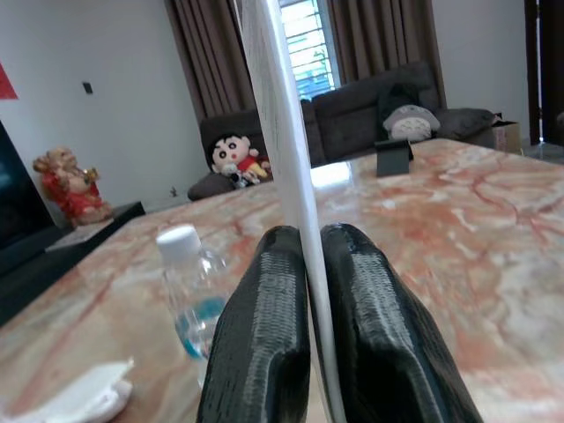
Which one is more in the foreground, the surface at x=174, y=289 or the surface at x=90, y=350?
The surface at x=174, y=289
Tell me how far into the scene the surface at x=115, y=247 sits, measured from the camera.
Approximately 778 millimetres
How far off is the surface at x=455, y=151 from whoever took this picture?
Approximately 774 millimetres
